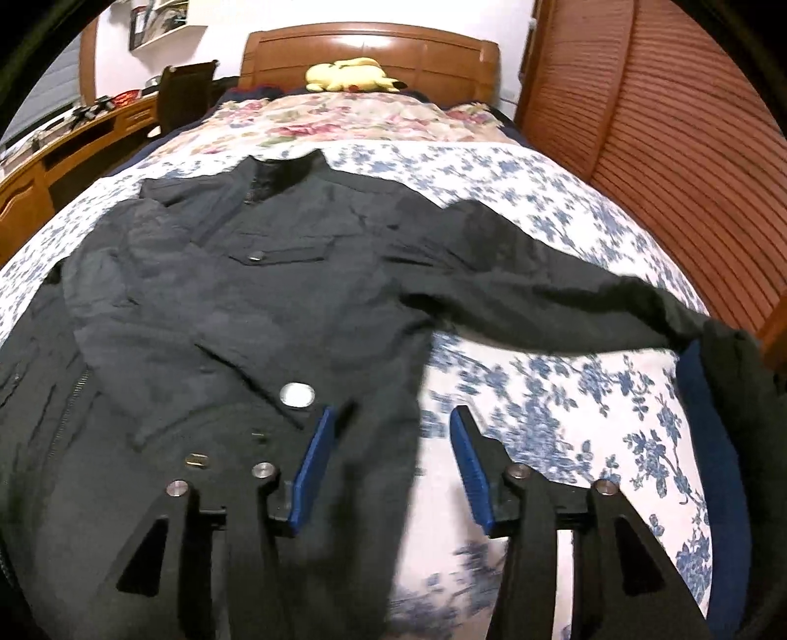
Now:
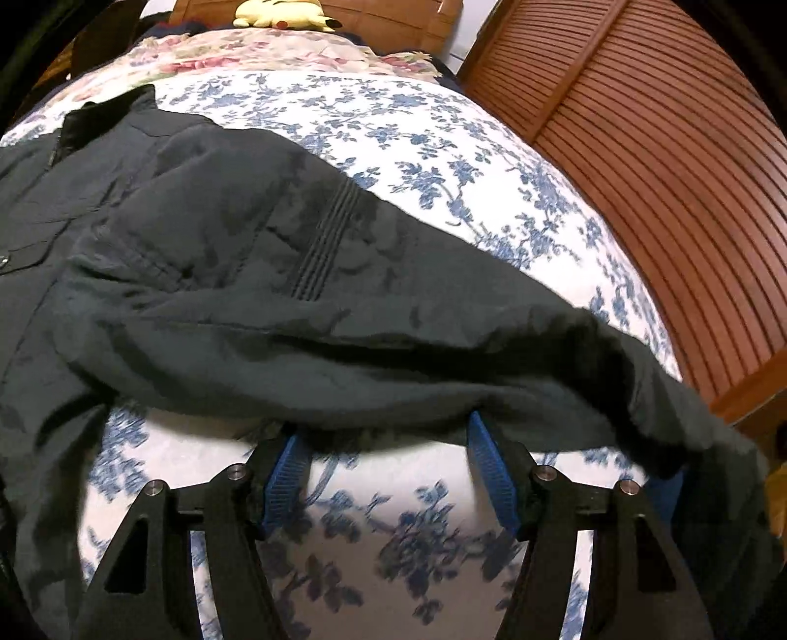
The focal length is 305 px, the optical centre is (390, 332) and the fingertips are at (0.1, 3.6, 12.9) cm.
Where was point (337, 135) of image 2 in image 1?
[484, 197]
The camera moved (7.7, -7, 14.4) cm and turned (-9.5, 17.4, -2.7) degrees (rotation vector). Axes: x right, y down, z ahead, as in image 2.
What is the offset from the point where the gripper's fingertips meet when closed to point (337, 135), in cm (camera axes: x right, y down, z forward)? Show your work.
In image 1: (484, 197)
Lens distortion: too large to triangulate
Depth by eye ≈ 24.7 cm
Right of the camera ≈ -5.1 cm
Down from the camera ≈ -19.1 cm
From the fingertips = (right, down, depth) - fingertips = (-5.1, -19.1, 24.7) - (0.1, 3.6, 12.9) = (-5.2, -22.7, 11.8) cm
Is that point where the fingertips would close? no
